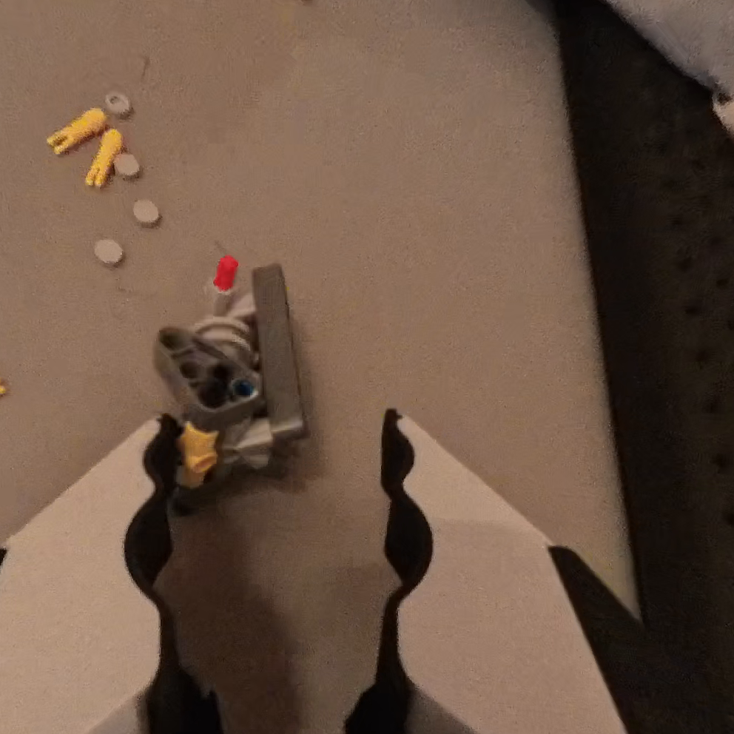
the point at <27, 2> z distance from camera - 8.2 inches
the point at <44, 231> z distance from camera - 6.8 inches
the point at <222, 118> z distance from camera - 8.9 inches
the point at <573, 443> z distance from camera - 9.2 inches
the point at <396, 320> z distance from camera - 8.7 inches
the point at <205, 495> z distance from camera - 6.2 inches
